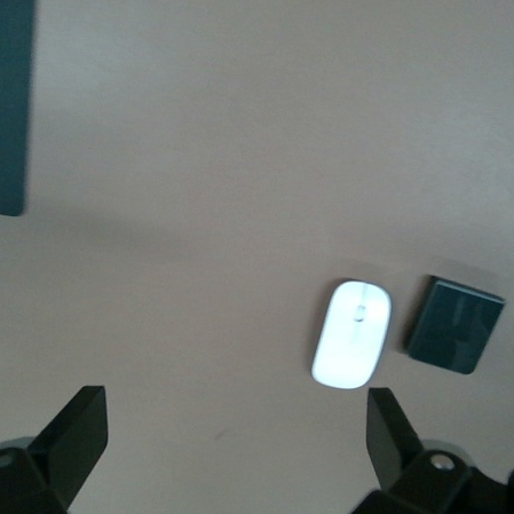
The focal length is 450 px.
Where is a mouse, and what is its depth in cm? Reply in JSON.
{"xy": [358, 313], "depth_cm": 41.2}
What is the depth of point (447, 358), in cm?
43.5
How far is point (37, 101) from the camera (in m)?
0.399
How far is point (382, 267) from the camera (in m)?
0.427
